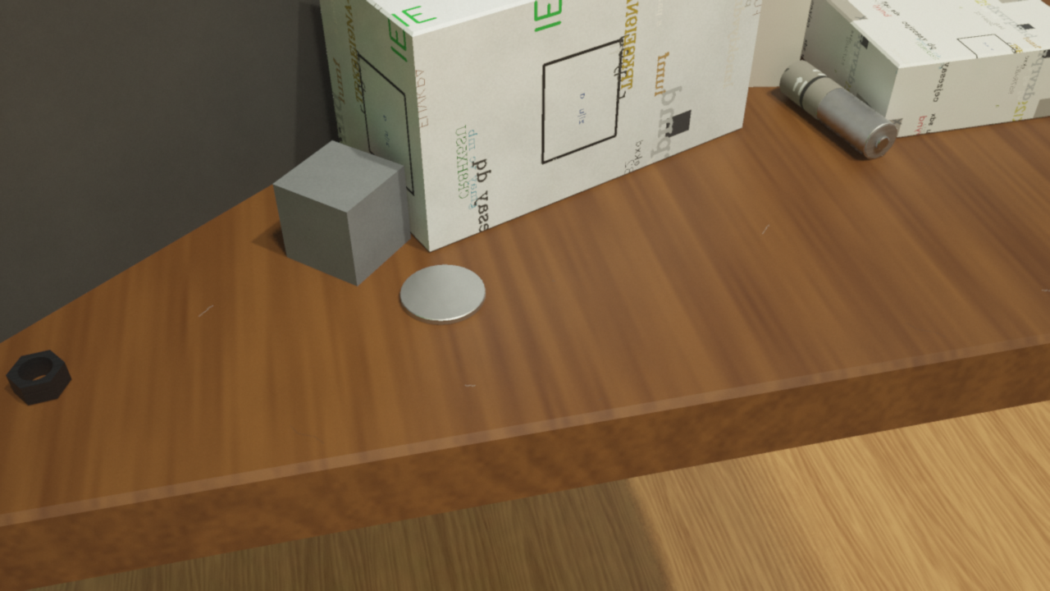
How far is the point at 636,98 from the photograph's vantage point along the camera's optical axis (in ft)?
1.089

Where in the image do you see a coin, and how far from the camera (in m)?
(442, 295), 0.300 m

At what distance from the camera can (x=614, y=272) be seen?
0.311 meters

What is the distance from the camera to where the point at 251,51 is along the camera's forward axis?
0.316 meters

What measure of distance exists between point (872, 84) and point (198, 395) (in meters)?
0.253

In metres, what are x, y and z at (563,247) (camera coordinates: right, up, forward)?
(0.012, 0.015, 0.320)

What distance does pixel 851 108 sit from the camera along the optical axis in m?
0.358

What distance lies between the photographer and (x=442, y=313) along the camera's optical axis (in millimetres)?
294

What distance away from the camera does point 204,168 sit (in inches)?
12.62

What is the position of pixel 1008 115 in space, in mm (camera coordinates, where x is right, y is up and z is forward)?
(177, 66, 373)

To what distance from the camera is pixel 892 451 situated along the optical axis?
42.41 inches

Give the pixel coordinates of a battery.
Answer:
(838, 110)

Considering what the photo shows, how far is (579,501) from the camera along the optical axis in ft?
3.373

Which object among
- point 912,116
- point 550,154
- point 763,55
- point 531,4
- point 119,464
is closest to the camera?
point 119,464

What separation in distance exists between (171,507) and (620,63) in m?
0.184

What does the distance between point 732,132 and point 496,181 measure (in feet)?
0.339

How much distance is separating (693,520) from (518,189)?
2.468ft

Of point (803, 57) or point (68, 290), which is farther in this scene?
point (803, 57)

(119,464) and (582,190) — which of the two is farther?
(582,190)
